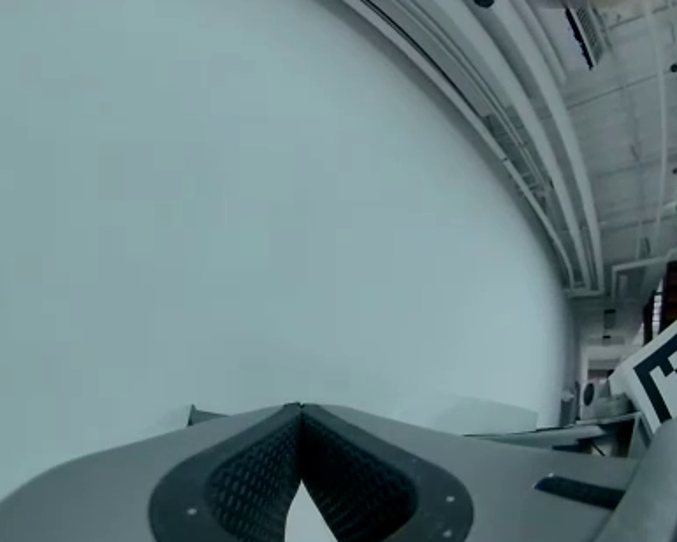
* **depth of the surface at (484, 273) (millimeters):** 1096
* **camera depth of the surface at (201, 446) (millimeters):** 67
* **the surface at (514, 315) depth (from camera) (millimeters):** 1287
* **estimated depth of the surface at (132, 391) (millimeters):** 302
